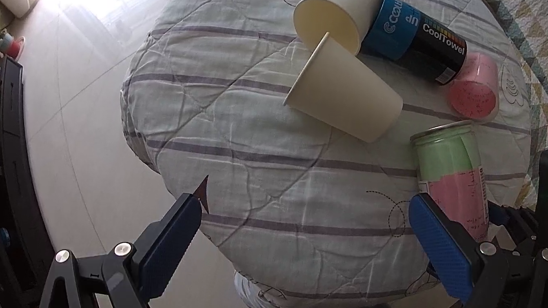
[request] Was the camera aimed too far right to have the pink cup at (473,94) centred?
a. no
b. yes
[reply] a
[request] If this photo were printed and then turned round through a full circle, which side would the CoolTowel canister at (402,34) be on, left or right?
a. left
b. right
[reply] b
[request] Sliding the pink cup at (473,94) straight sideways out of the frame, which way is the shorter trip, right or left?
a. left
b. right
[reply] b
